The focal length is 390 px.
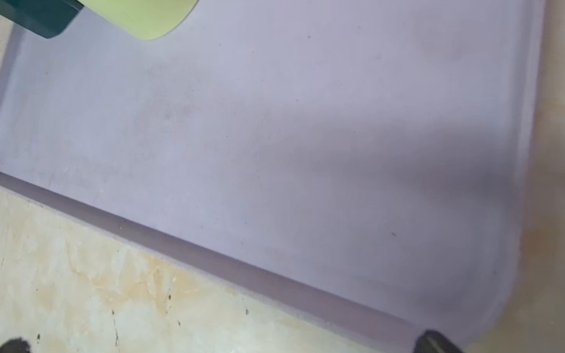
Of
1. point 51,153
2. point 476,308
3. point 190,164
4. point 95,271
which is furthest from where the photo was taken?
point 51,153

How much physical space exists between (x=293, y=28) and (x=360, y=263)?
0.106 m

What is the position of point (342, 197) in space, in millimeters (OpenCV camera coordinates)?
(23, 7, 170)

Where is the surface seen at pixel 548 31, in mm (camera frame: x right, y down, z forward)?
(91, -48, 149)

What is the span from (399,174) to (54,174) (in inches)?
9.30

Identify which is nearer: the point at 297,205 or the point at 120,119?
the point at 297,205

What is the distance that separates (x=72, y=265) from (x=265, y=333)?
0.144 meters

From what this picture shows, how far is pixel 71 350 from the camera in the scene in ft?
0.763

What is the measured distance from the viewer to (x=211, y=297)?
0.194 m

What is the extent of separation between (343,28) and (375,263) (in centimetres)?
9.6

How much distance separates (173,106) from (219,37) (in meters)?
0.046

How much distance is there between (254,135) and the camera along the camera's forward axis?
19.3 cm

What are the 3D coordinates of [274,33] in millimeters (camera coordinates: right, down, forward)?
(-5, -69, 197)

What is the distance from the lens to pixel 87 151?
0.253 metres

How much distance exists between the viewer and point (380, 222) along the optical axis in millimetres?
162

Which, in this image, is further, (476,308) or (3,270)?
(3,270)

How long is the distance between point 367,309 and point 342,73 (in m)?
0.091

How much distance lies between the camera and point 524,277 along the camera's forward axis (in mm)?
143

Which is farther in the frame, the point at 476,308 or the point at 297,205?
the point at 297,205

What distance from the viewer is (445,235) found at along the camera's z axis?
152 millimetres

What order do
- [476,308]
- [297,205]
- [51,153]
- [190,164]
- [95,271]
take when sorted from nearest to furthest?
[476,308], [297,205], [190,164], [95,271], [51,153]

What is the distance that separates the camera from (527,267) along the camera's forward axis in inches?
5.64

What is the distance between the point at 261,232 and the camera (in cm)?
18.4
